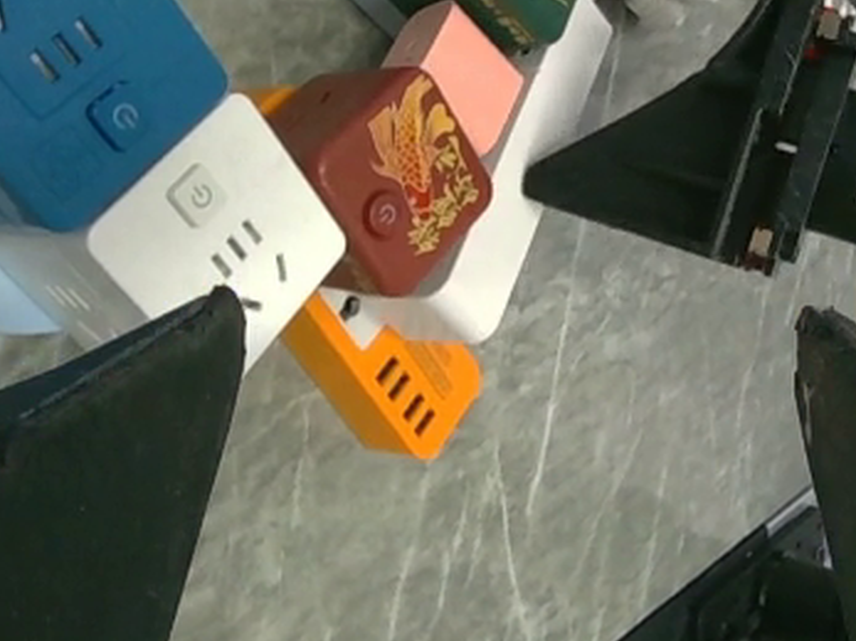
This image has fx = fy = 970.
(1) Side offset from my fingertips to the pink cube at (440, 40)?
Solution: 36 millimeters to the left, more or less.
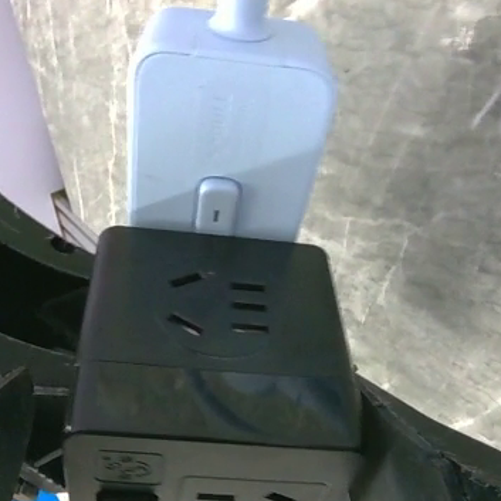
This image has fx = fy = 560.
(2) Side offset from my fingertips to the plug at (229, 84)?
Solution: 11 millimeters to the right, more or less.
